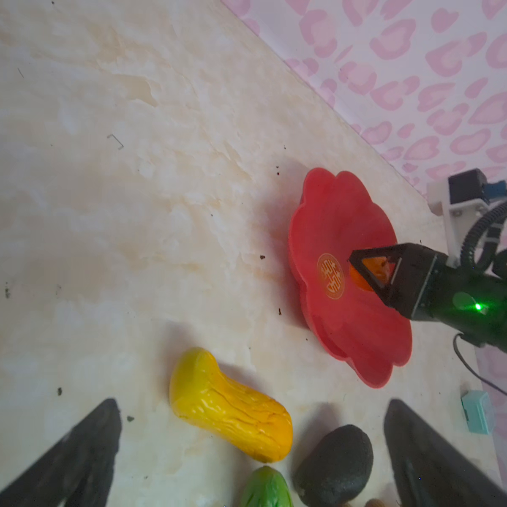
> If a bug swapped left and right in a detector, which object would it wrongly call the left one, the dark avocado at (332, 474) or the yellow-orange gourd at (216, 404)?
the dark avocado
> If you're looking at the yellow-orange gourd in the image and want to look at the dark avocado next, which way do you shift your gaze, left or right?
right
